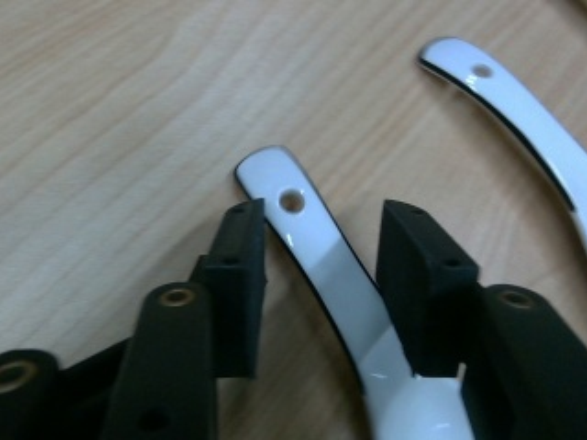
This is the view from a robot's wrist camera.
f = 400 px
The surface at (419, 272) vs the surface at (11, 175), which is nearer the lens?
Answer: the surface at (419, 272)
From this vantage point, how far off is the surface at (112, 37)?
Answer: 119 mm
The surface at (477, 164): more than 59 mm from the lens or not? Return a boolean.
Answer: true
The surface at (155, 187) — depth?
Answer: 110 mm
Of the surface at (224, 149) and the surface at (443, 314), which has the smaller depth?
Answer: the surface at (443, 314)
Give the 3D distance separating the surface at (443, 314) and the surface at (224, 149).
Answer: 75 mm
